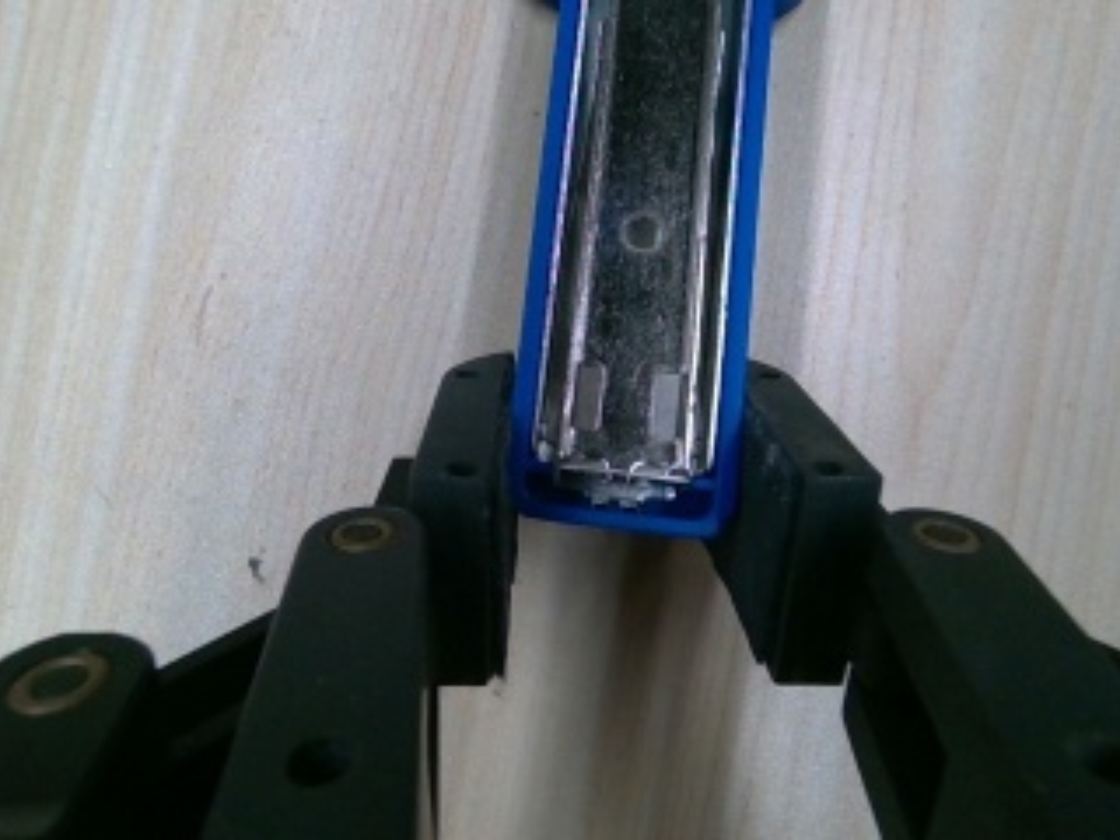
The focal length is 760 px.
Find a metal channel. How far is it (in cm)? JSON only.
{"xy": [638, 253], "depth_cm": 9.2}
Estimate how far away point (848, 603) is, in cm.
7.8
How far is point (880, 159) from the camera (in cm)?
12.1
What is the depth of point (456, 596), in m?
0.08
